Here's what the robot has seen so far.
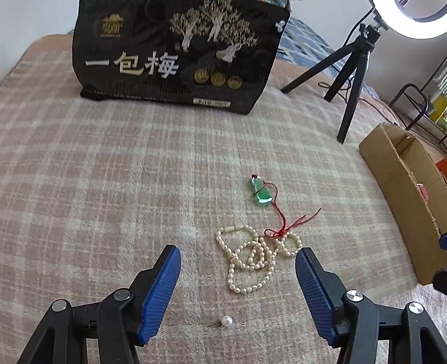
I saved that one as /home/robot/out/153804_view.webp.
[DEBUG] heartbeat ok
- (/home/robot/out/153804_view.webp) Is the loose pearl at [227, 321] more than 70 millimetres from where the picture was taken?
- Yep.
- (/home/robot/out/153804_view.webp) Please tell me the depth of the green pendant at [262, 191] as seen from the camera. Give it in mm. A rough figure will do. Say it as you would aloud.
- Two hundred twenty-two millimetres.
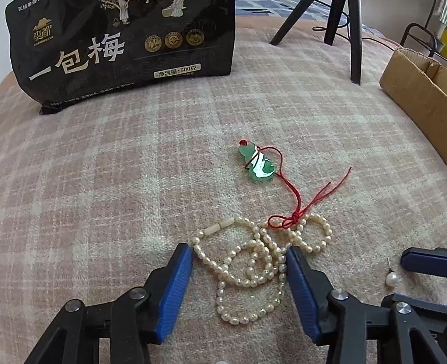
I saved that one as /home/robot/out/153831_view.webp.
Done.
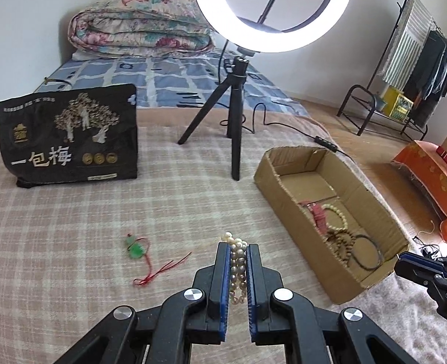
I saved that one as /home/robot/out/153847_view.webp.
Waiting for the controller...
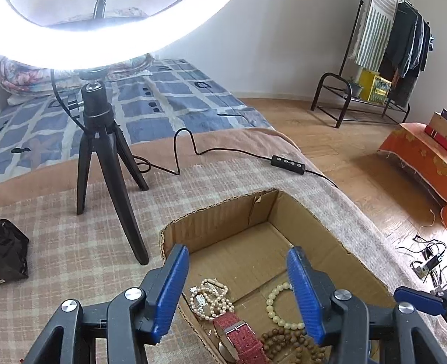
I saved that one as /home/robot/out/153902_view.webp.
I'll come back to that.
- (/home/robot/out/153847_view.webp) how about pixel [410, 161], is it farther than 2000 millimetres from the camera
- Nope.
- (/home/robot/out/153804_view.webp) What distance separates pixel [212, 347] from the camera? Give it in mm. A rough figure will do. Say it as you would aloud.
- One hundred thirty-two millimetres.
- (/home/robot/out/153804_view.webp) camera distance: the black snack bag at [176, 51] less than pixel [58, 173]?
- Nope.
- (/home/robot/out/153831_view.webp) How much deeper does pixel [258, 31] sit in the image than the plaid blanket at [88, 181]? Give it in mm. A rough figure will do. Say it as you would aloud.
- One hundred sixty millimetres.
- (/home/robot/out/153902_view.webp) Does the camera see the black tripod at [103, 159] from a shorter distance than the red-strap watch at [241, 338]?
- Nope.
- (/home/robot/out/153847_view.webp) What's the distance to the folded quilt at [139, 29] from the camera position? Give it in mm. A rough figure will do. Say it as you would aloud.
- Eight hundred fourteen millimetres.
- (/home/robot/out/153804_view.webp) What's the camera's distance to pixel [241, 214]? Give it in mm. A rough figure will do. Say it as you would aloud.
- Two hundred four millimetres.
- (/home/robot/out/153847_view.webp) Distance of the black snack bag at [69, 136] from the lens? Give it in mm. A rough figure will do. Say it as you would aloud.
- Two hundred sixty-seven millimetres.
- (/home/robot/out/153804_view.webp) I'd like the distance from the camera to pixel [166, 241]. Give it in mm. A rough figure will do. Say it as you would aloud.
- One hundred seventy-one millimetres.
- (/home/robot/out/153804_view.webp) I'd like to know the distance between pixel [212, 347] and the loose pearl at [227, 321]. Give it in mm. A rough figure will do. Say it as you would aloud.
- Twenty-three millimetres.
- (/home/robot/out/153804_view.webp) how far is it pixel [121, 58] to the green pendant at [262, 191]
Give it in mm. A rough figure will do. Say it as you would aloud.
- Two hundred fifteen millimetres.
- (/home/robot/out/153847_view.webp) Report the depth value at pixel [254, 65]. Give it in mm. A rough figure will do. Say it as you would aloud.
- One thousand six hundred sixteen millimetres.
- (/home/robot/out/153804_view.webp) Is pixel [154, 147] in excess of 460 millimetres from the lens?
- Nope.
